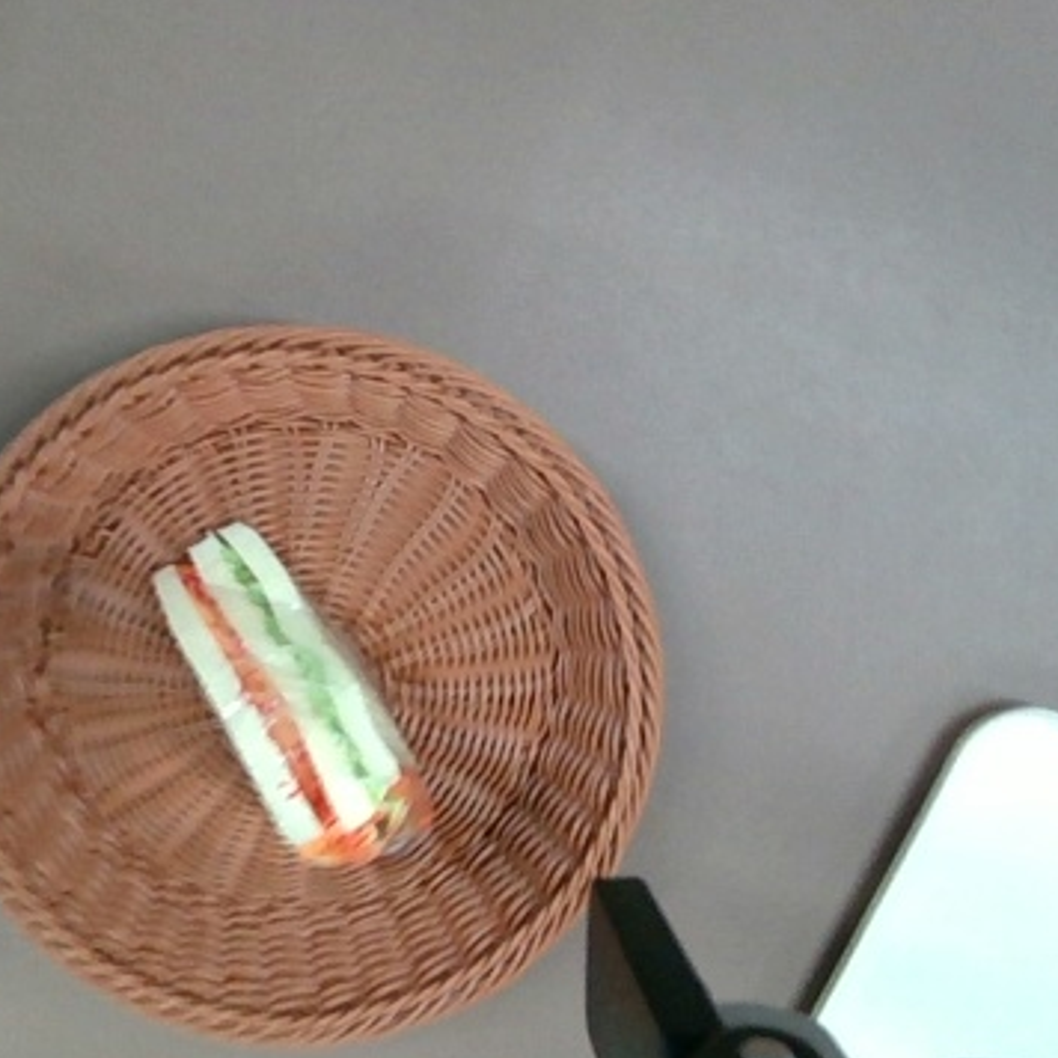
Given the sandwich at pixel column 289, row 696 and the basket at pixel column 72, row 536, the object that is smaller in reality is the sandwich.
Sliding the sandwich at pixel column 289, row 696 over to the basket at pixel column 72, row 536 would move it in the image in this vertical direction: up.
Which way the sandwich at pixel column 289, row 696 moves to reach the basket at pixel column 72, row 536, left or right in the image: left.
